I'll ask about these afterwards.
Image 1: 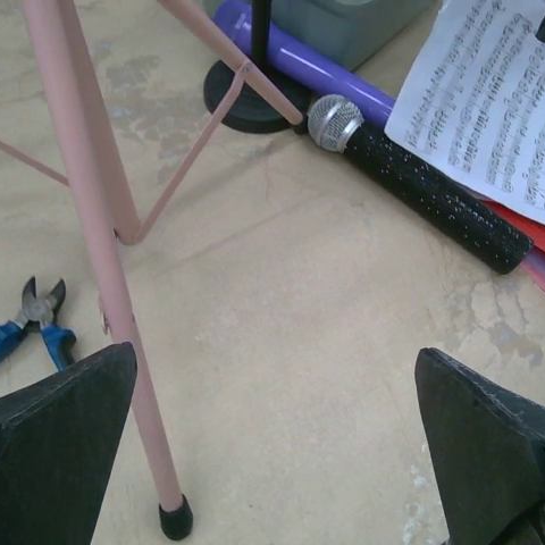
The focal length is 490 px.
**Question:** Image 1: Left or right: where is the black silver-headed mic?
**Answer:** right

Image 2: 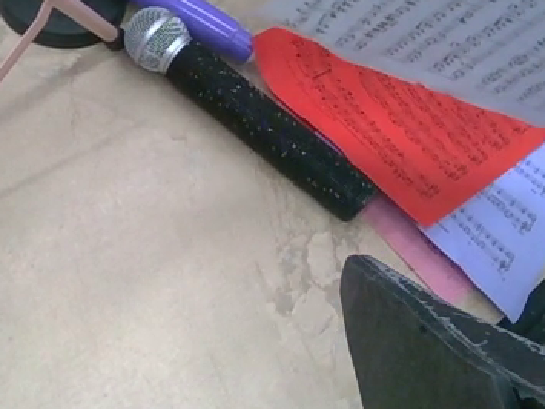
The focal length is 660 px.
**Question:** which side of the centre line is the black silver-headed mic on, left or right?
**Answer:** left

